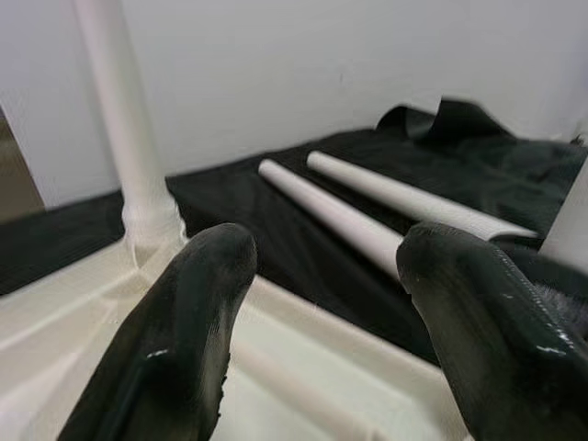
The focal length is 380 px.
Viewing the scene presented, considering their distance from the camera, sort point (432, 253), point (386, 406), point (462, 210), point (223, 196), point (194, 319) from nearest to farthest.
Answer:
point (194, 319), point (432, 253), point (386, 406), point (462, 210), point (223, 196)

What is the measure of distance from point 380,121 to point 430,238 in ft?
2.347

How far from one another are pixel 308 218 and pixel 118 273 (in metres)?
0.216

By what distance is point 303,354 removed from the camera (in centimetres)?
27.9

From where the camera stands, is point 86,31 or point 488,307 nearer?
point 488,307

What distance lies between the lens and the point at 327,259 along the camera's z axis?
0.391 metres

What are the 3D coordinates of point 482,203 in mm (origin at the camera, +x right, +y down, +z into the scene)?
(248, -23, 496)

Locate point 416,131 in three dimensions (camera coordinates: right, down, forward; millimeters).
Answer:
(236, -178, 739)

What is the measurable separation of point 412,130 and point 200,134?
0.434m

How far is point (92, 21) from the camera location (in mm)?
283

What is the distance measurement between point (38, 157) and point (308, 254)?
1.139 feet

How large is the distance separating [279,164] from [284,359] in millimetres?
407

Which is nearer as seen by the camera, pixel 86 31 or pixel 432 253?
pixel 432 253

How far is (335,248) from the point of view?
397mm

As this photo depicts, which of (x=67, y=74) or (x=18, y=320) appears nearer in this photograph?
(x=18, y=320)

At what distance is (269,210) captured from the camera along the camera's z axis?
0.479m

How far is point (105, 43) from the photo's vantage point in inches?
11.52

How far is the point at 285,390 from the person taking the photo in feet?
0.846

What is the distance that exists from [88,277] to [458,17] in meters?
0.835

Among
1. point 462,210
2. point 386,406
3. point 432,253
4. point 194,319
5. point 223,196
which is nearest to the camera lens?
point 194,319

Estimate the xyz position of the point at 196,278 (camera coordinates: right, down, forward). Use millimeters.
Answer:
(-19, 11, 69)

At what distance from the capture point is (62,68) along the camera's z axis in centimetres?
42.3

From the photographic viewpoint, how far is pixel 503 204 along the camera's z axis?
491 millimetres
